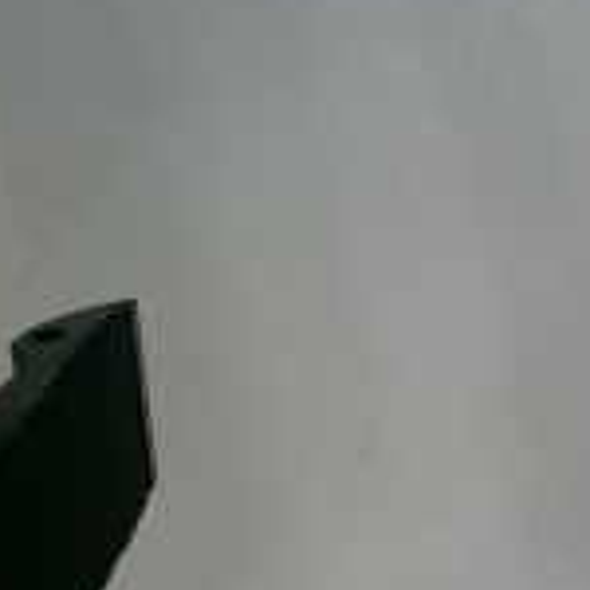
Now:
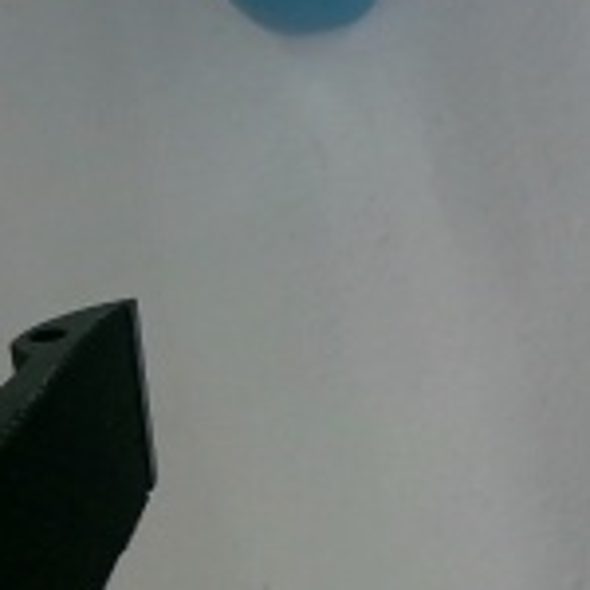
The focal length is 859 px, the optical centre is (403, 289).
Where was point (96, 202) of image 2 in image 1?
[174, 23]
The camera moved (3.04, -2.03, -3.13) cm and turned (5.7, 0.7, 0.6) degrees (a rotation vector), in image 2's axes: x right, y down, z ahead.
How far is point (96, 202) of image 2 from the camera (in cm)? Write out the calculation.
In image 1: (174, 23)
Lens distortion: small
Corrected for the turn = (174, 23) rotated by (-5.7, -0.7, -0.6) degrees = (166, 116)
Shift in y = 116 - 202 = -86 px
Pixels from centre = 116 - 289 = -173 px
Depth = (focal length * move down - pixels from centre * move ahead) / shift = (859 * (-2.03) - (-173) * (-3.13)) / (-86) = (-1743.77 - 541.49) / (-86) = -2285.26 / (-86) = 26.6 cm
